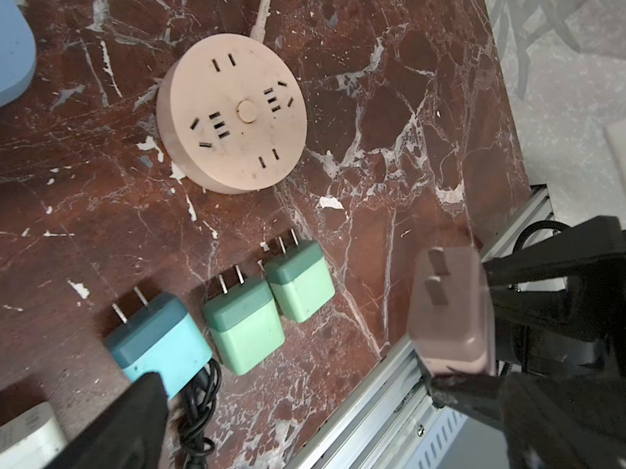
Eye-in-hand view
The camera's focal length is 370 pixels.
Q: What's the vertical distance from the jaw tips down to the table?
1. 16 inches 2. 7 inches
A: 2.
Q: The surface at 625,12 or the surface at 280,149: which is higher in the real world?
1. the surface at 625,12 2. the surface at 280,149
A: 1.
